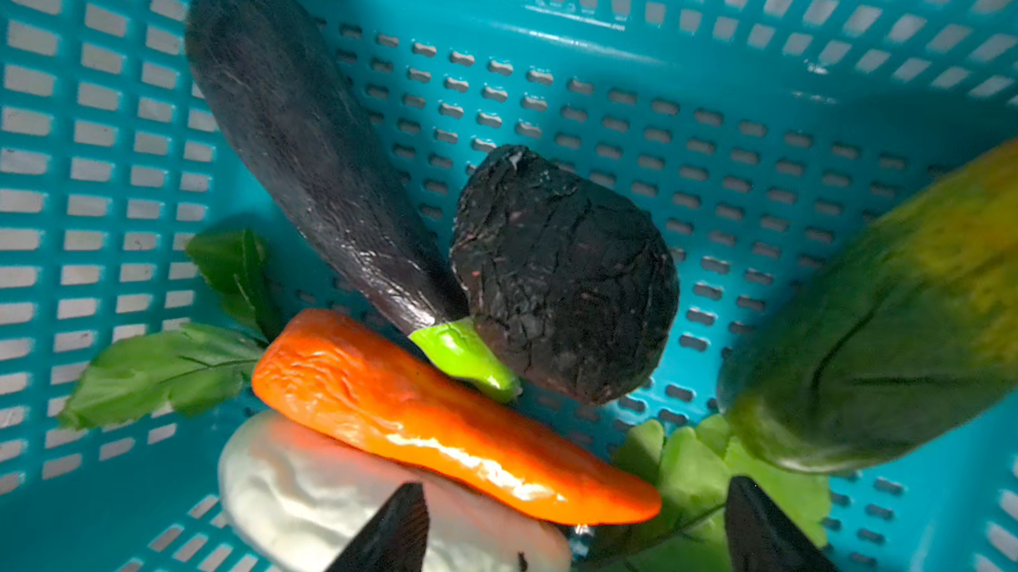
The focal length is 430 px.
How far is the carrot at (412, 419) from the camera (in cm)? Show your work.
Physical span ≈ 12.2 cm
Opposite edges: (272, 342), (600, 523)
Span in pixels = sqrt((600 - 272)^2 + (523 - 342)^2) = 375 px
Depth = focal length * physical span / span in pixels = 430 * 12.2 / 375 = 14.0 cm
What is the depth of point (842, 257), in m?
0.12
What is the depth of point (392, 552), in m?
0.08
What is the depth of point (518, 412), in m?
0.15
